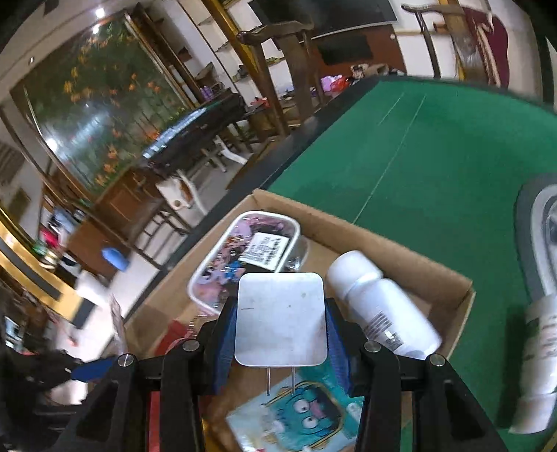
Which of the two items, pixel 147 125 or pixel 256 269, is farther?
pixel 147 125

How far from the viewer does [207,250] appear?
20.6 centimetres

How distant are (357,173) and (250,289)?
172 millimetres

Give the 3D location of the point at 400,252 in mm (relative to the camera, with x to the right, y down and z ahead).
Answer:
(68, 14, 111)

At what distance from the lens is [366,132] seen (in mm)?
276

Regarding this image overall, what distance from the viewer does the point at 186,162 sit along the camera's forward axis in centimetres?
138.6

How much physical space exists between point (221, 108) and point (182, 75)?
6.239ft

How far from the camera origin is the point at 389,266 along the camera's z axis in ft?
0.41

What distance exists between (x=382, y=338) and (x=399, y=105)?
362 millimetres

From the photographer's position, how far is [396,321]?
86 millimetres

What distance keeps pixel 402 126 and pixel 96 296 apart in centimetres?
290.0

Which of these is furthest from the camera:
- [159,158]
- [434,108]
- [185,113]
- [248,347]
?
[185,113]

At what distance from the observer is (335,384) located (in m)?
0.09

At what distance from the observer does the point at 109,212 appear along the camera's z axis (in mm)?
2142

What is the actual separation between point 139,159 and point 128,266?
1299 millimetres

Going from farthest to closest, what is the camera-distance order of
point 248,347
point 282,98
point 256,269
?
point 282,98, point 256,269, point 248,347

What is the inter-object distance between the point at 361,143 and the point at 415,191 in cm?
11.7

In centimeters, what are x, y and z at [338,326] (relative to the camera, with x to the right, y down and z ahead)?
(2.5, 4.2, 8.6)

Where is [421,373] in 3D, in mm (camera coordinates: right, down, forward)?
(52, 52, 56)

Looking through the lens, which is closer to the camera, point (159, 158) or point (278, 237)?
point (278, 237)

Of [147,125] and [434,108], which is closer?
[434,108]

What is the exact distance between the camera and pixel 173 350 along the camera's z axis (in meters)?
0.07

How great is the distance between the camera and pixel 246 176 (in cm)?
32.1
